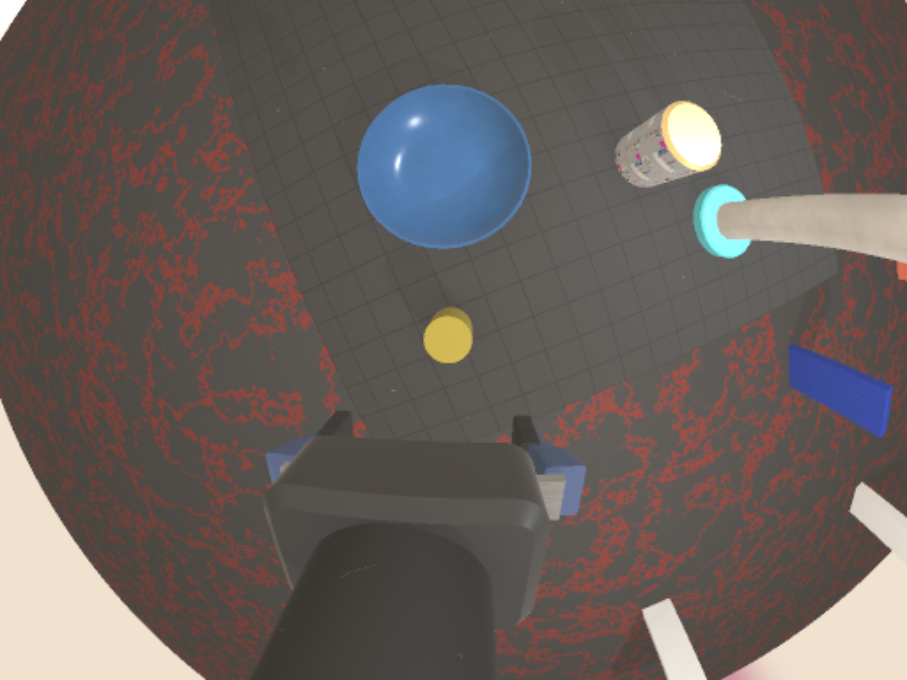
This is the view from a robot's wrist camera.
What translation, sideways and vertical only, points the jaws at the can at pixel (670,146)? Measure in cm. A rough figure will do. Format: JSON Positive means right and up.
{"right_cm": 19, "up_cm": 19}

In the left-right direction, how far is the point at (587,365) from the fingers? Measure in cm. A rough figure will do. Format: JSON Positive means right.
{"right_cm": 16}

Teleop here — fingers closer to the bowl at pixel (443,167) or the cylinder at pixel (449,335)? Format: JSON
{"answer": "cylinder"}

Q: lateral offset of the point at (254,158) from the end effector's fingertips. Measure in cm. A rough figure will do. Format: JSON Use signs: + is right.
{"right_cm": -24}

